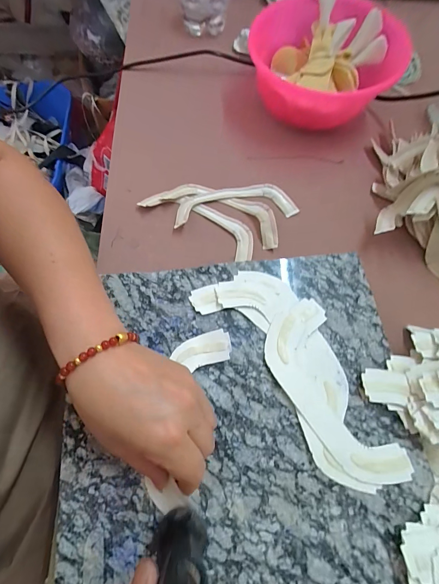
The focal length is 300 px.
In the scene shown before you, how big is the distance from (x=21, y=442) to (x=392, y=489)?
1.085 ft

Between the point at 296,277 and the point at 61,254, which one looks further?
the point at 296,277

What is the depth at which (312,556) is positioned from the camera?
223mm

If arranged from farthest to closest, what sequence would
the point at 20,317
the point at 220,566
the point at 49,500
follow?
the point at 20,317 > the point at 49,500 > the point at 220,566

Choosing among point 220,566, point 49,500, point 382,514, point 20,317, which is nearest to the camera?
point 220,566

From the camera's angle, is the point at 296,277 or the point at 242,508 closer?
the point at 242,508

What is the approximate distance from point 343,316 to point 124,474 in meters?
0.24

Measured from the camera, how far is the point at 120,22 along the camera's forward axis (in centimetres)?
91.2

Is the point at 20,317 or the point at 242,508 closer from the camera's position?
the point at 242,508

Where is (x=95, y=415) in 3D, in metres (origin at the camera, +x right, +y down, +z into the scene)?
(-0.081, 0.081, 0.187)

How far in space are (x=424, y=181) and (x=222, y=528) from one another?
385 millimetres

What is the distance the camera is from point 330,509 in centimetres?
23.7

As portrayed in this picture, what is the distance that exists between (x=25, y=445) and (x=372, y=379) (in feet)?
1.08

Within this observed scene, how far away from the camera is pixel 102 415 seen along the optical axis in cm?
18.5

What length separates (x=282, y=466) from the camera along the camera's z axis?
24.7 centimetres

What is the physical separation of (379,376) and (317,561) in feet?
0.51

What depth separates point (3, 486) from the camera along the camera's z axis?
0.25 meters

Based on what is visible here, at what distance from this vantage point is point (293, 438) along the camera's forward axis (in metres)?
0.26

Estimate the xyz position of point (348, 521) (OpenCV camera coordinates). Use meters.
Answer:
(0.101, 0.182, 0.235)

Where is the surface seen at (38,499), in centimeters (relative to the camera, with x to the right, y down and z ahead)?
(-17.6, 20.3, 27.1)

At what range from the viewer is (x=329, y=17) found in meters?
0.42

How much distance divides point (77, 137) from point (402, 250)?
4.299 feet

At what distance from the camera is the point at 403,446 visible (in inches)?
10.22
